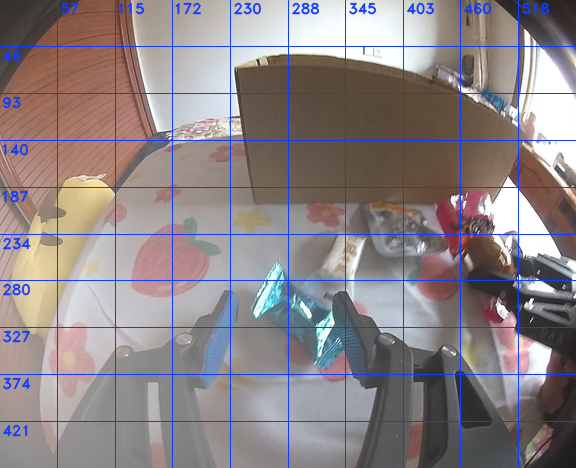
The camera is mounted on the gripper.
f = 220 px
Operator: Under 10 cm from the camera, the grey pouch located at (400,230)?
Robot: no
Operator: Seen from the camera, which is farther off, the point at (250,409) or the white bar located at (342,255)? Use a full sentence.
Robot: Of the point at (250,409) and the white bar located at (342,255), the more remote from the camera is the white bar located at (342,255).
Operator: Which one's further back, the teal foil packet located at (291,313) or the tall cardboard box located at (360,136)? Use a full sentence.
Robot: Between the teal foil packet located at (291,313) and the tall cardboard box located at (360,136), the more distant from the lens is the tall cardboard box.
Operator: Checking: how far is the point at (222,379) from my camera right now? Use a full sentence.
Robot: The point at (222,379) lies at roughly 10.3 cm from the camera.
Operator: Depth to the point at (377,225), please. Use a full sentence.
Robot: The photo places the point at (377,225) at a depth of 16.8 cm.
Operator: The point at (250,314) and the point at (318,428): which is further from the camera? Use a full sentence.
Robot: Checking the point at (250,314) against the point at (318,428), the farther from the camera turns out to be the point at (250,314).
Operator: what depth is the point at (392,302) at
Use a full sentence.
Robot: The scene depth at the point at (392,302) is 13.2 cm.
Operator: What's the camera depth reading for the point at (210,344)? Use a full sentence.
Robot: The point at (210,344) is at a depth of 7.4 cm.
